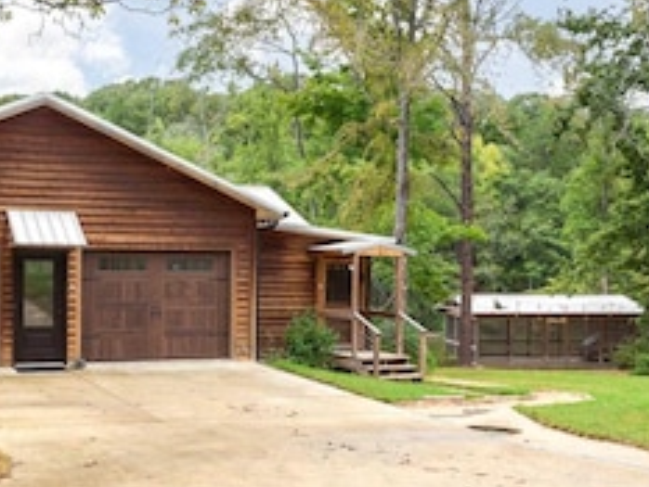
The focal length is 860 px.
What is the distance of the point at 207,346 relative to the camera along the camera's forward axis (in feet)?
52.2

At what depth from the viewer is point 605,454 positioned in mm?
8827

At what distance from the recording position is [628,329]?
29746 millimetres

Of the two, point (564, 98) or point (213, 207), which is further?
point (564, 98)

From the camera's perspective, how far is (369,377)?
15454 millimetres

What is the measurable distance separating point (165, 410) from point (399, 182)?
417 inches

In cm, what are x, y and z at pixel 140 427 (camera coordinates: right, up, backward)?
(-199, -198, -899)

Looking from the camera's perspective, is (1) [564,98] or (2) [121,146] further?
(1) [564,98]

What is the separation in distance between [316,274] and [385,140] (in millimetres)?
6141

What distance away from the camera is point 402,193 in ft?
64.5

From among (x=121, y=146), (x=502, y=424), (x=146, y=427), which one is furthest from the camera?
(x=121, y=146)

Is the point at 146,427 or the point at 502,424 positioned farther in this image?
the point at 502,424

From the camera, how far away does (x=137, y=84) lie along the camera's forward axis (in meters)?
47.5

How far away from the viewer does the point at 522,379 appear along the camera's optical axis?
1845cm

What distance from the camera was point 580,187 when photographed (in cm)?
3764

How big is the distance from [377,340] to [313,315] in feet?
6.12

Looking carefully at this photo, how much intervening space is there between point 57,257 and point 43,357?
5.82 feet

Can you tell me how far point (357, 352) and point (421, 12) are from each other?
28.8ft

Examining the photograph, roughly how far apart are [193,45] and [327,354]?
14206mm

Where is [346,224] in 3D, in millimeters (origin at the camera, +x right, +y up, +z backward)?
(413, 460, -22549)

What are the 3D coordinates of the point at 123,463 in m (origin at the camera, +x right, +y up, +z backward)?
(-1.71, -1.88, -7.08)

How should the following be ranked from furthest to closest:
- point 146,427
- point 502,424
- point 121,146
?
1. point 121,146
2. point 502,424
3. point 146,427

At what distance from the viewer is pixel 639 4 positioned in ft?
84.0
